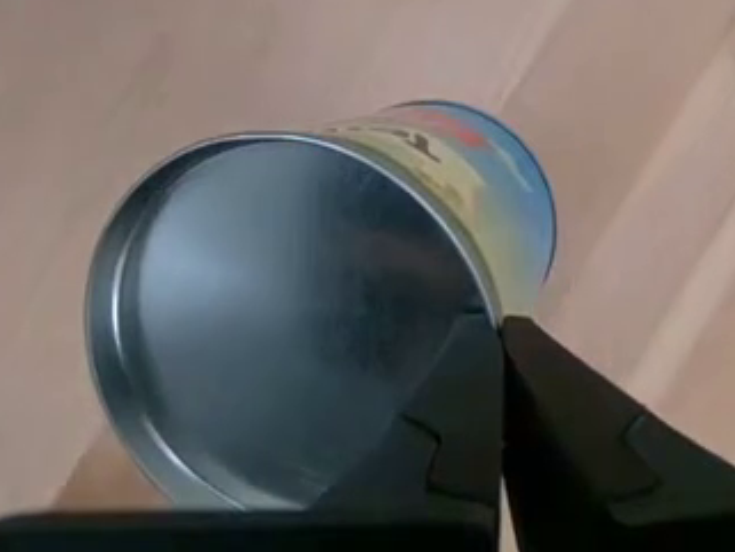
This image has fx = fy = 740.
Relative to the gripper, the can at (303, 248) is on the left.
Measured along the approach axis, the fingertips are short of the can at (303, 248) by 1.1 centimeters.
